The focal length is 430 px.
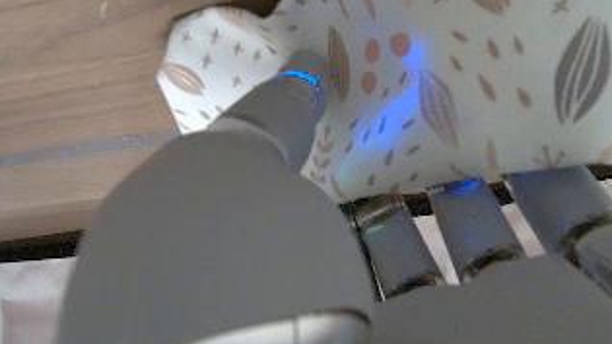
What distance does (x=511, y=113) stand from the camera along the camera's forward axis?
111mm

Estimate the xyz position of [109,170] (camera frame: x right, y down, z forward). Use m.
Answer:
(-0.130, -0.001, 0.287)

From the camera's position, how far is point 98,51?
0.523 ft

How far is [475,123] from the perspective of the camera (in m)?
0.115

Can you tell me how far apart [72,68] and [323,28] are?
0.345 feet

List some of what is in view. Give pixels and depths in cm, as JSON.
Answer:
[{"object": "pen bag", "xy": [564, 39], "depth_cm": 10.3}]

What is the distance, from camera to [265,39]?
0.128 m

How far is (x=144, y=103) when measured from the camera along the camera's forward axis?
20.2 cm

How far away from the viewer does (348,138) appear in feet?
0.413

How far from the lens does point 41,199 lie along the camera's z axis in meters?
0.341

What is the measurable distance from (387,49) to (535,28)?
0.118ft

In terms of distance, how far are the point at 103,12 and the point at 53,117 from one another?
0.298 ft

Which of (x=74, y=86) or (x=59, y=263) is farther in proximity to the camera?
(x=59, y=263)

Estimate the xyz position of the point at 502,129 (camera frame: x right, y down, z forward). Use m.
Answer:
(0.052, -0.010, 0.113)

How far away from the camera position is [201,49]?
0.136 metres

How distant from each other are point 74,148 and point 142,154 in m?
0.036
